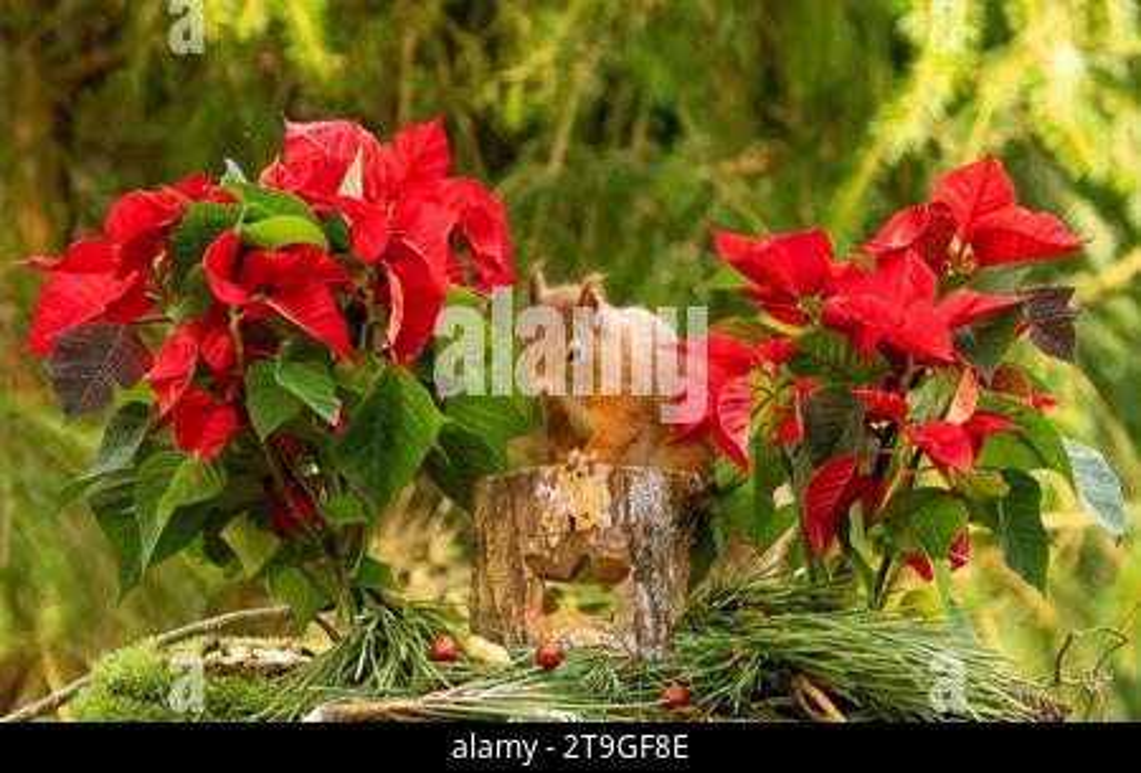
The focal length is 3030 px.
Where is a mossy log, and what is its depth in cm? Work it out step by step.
Position in the image: (584, 548)
Opposite edges: (475, 566), (690, 541)
Apparent size = √((690 − 475)² + (566 − 541)²) = 216 px
Real size ≈ 14.4 cm
Depth = focal length × real size ÷ apparent size = 3030 × 14.4 ÷ 216 = 202.0 cm
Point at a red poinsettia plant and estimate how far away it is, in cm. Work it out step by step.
Position in the image: (277, 356)
Opposite edges: (120, 563), (444, 138)
Apparent size = √((444 − 120)² + (563 − 138)²) = 534 px
Real size ≈ 34.6 cm
Depth = focal length × real size ÷ apparent size = 3030 × 34.6 ÷ 534 = 196.3 cm
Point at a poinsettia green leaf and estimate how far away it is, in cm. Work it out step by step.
Position in the image: (389, 437)
Opposite edges: (363, 498), (412, 376)
Apparent size = √((412 − 363)² + (498 − 376)²) = 131 px
Real size ≈ 8.3 cm
Depth = focal length × real size ÷ apparent size = 3030 × 8.3 ÷ 131 = 192.0 cm
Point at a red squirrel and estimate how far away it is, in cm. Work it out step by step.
Position in the image: (609, 391)
Opposite edges: (541, 264), (657, 467)
Apparent size = √((657 − 541)² + (467 − 264)²) = 234 px
Real size ≈ 18.6 cm
Depth = focal length × real size ÷ apparent size = 3030 × 18.6 ÷ 234 = 240.8 cm
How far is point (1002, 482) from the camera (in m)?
1.969
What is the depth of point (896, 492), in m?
1.986
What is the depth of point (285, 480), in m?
2.005
